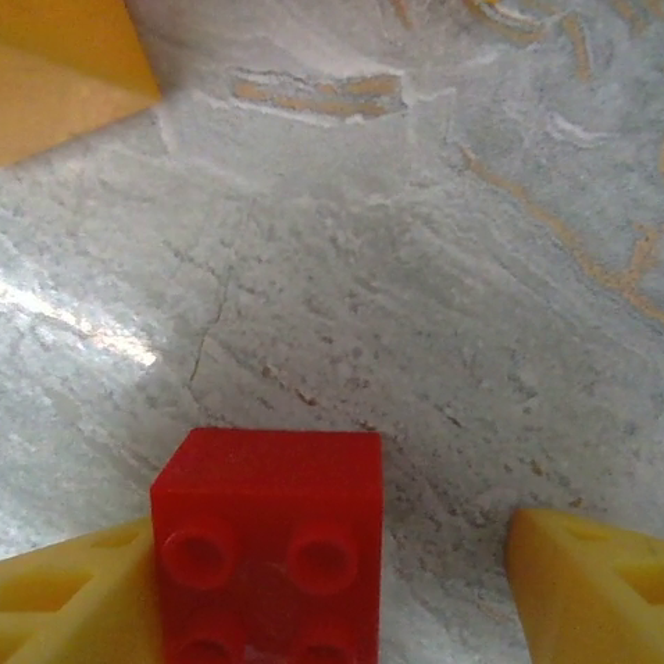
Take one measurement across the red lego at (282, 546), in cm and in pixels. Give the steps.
Physical size ≈ 3.1 cm
Edges: (156, 546), (381, 546)
Apparent size = 381 − 156 = 225 px
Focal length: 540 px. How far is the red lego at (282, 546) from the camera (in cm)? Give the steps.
Depth = focal length × physical size / apparent size = 540 × 3.1 / 225 = 7.4 cm
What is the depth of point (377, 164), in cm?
7.8
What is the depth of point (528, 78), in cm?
7.4
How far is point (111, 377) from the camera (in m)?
0.089
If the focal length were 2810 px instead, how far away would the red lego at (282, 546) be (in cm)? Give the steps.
Depth = focal length × physical size / apparent size = 2810 × 3.1 / 225 = 38.7 cm
